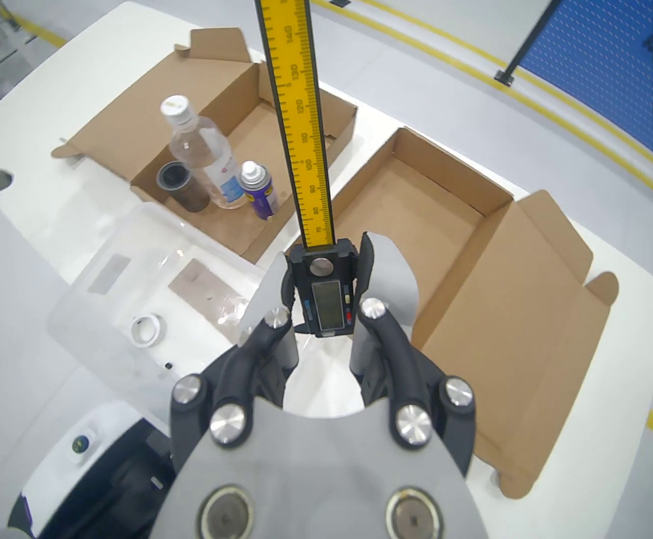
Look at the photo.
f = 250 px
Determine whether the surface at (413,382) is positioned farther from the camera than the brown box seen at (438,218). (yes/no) No
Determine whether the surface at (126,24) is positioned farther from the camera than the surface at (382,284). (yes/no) Yes
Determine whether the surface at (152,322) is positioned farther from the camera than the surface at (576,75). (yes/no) No
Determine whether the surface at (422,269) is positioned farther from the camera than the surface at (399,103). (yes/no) No
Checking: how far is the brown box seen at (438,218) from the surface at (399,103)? ~63.4 inches
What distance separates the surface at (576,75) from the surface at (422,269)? ~88.9 inches
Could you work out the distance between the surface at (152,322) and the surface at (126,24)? ~31.0 inches
